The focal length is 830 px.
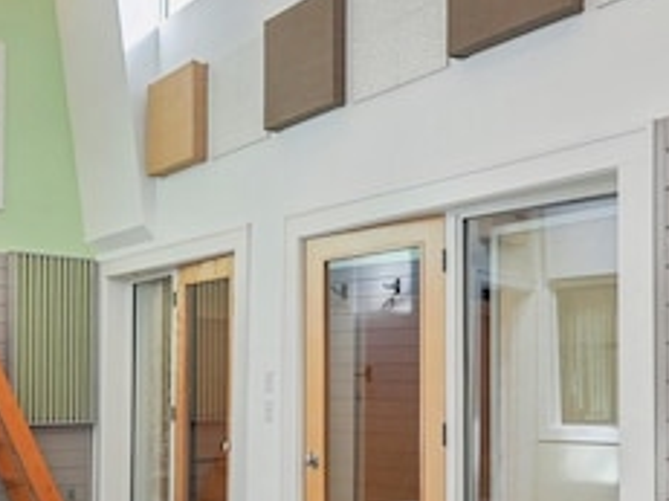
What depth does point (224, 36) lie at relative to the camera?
539 cm

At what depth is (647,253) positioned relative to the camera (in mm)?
3004

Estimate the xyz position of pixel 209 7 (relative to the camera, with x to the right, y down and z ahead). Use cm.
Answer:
(-80, -150, 554)

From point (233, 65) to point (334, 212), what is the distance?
4.57 ft

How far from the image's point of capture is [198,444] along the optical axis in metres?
5.55

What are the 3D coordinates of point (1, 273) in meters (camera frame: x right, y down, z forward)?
(-2.54, 0.20, 6.26)

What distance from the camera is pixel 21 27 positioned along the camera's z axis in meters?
6.81

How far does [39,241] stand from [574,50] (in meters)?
4.55

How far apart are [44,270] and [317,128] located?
289 cm

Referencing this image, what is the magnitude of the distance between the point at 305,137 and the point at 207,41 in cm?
130

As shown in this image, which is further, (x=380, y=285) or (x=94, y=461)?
(x=94, y=461)

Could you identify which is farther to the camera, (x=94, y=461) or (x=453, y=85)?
(x=94, y=461)

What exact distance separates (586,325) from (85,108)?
453cm

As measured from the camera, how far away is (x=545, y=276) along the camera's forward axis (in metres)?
3.71

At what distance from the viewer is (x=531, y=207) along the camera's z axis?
145 inches

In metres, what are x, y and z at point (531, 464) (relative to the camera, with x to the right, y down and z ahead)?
(0.89, 0.98, 3.69)

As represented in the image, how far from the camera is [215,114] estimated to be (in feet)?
17.6

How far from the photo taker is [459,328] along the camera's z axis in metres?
3.87

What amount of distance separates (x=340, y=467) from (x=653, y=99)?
2.39m

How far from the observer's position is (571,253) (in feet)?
11.8
